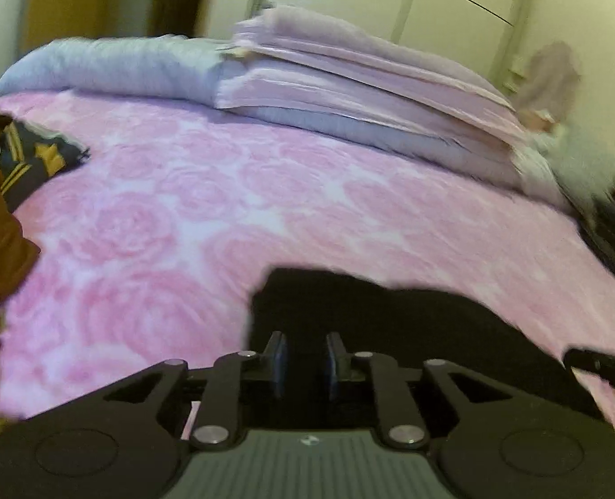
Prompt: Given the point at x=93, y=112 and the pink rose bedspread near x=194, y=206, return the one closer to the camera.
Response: The pink rose bedspread near x=194, y=206.

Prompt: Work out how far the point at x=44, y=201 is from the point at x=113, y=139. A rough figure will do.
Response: Roughly 0.22 meters.

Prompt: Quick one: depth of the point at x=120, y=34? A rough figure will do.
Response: Roughly 2.09 meters.

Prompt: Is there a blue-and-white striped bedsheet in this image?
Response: Nope.

